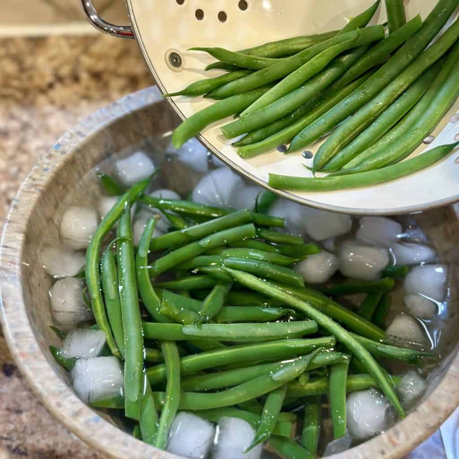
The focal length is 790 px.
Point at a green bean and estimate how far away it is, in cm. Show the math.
Position in the image: (129, 316)
Opposite edges: (127, 205), (135, 418)
Apparent span = √((135 - 127)² + (418 - 205)²) = 213 px
Physical span ≈ 12.0 cm
Distance = focal length × physical span / apparent span = 790 × 12.0 / 213 = 44.5 cm
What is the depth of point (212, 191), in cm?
51.8
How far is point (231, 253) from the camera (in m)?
0.474
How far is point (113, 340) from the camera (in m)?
0.445
